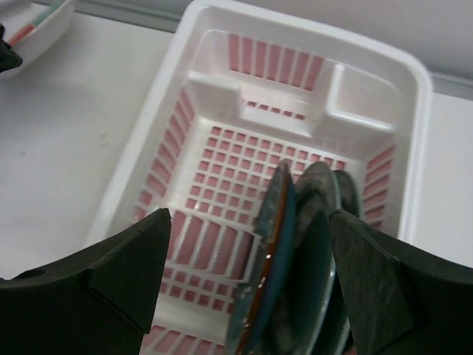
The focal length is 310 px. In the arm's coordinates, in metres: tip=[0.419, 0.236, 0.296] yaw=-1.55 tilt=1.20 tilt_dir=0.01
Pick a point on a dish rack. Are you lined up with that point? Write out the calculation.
Dish rack: at (258, 87)
Going straight down, the gripper lands at: (245, 257)
Error right in the image ~ 0.020 m
Error up in the image ~ 0.268 m
Image right, in the arm's axes = (cos(yaw), sin(yaw)) = (cos(-1.55), sin(-1.55)) = (0.021, -1.000)
Image up, in the arm's axes = (-sin(yaw), cos(yaw)) = (1.000, 0.021)
Move = error right * image right + error up * image up = 0.020 * (0.021, -1.000) + 0.268 * (1.000, 0.021) = (0.268, -0.014) m
Goal = tip + move = (0.419, 0.236) + (0.268, -0.014) = (0.687, 0.222) m
Length of the move = sqrt(0.268**2 + (-0.014)**2) = 0.268 m
Lined up (within 0.02 m)? 0.268 >= 0.02, so no
